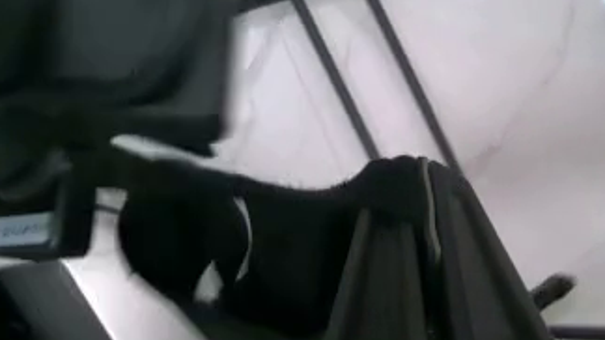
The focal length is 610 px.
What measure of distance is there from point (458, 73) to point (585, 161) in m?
0.338

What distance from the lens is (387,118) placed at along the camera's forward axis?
1083mm

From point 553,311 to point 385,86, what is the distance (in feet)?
1.779

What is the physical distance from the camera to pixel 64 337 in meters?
0.639

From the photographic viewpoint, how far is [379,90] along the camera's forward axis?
1090 mm

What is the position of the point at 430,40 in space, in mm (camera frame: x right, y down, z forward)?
(245, -246, 1145)

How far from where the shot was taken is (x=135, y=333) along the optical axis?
655 millimetres

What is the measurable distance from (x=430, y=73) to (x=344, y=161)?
0.830ft

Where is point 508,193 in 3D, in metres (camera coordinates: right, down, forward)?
(0.400, 0.045, 1.137)

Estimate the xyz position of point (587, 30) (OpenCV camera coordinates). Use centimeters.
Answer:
(62.3, -30.5, 127.9)

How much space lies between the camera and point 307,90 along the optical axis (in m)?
1.044

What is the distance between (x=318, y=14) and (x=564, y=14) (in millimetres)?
571

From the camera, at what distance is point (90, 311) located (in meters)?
0.645

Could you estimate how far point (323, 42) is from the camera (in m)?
1.069

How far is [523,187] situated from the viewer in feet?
3.773

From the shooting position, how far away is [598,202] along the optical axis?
120.2 centimetres
